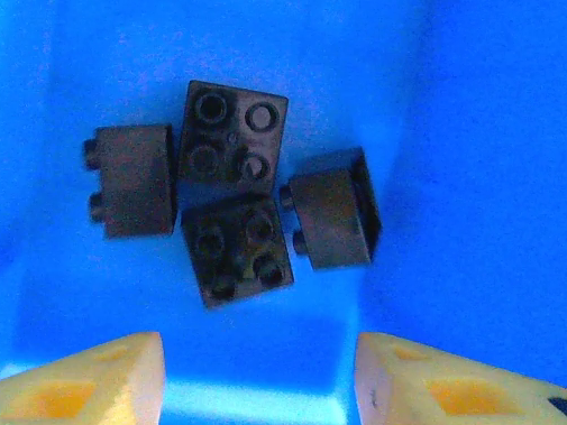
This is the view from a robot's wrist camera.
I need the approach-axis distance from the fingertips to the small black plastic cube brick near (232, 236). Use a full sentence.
The forward distance from the fingertips along the gripper's axis to the small black plastic cube brick near (232, 236) is 5.7 cm.
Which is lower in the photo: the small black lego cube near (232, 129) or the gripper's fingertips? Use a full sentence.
In the photo, the gripper's fingertips appear lower than the small black lego cube near (232, 129).
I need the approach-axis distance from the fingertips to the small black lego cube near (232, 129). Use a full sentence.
The forward distance from the fingertips along the gripper's axis to the small black lego cube near (232, 129) is 6.7 cm.
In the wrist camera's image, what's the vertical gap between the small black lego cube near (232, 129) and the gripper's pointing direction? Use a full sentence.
In the gripper frame, the small black lego cube near (232, 129)'s up/down displacement from the approach line is 2.8 cm up.
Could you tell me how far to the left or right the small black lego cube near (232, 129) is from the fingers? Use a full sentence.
The left/right displacement of the small black lego cube near (232, 129) relative to the tool tip is 0.8 cm to the left.
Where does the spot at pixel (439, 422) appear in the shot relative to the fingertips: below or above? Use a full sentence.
The spot at pixel (439, 422) appears below the fingertips in the shot.
